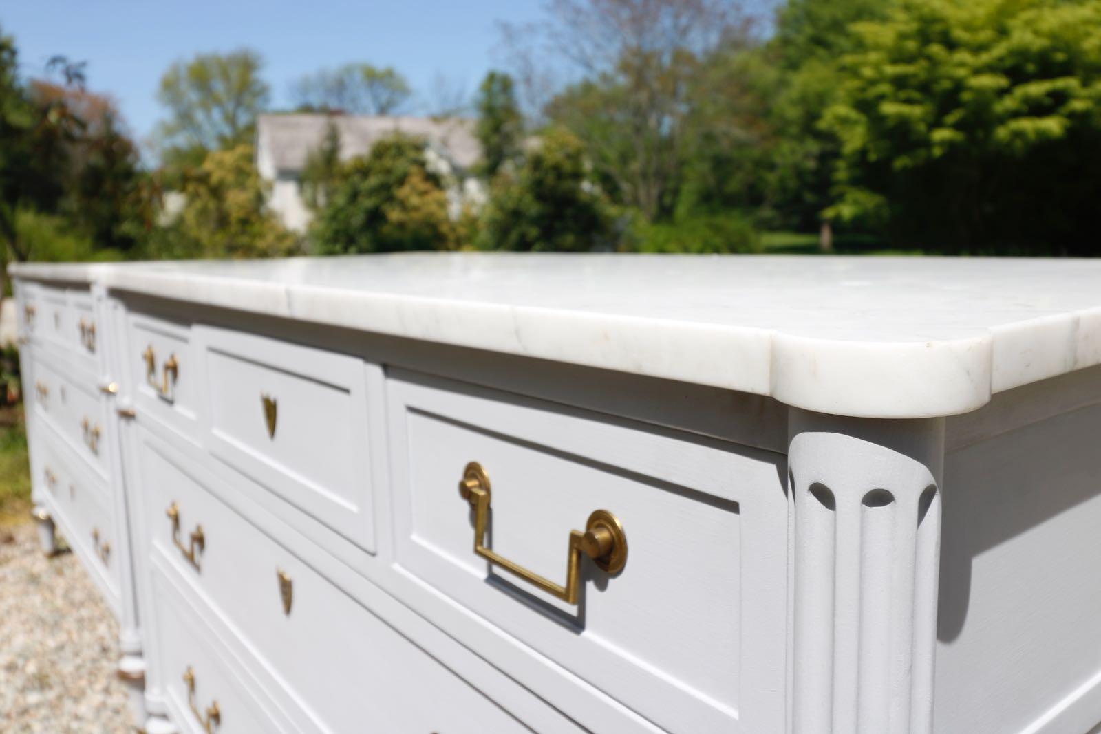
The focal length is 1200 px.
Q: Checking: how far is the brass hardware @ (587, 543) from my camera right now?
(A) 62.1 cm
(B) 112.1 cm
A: A
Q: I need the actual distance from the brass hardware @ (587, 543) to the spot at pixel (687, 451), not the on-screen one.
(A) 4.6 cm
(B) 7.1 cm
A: B
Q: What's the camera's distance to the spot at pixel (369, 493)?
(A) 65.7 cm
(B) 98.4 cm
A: A
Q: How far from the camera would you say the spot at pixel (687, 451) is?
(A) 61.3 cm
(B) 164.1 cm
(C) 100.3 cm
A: A
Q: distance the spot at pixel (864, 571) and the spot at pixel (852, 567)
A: 0.7 cm.
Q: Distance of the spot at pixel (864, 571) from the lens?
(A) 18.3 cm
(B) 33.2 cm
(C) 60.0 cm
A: C
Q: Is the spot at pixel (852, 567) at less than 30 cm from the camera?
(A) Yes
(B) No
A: B
